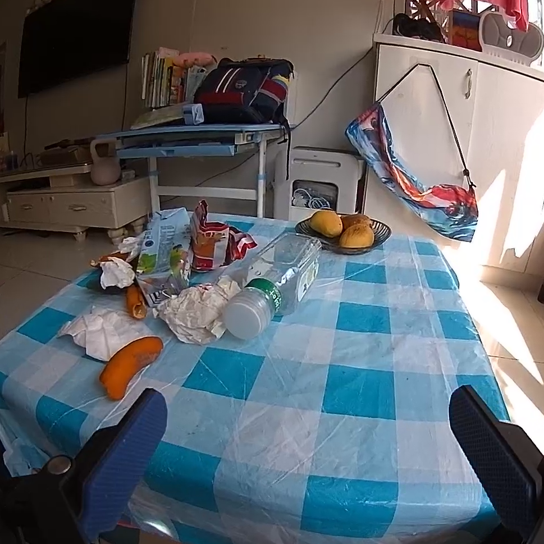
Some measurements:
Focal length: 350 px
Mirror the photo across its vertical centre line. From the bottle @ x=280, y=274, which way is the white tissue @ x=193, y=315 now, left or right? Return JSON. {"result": "right"}
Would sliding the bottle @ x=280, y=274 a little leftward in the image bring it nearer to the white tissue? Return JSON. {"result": "yes"}
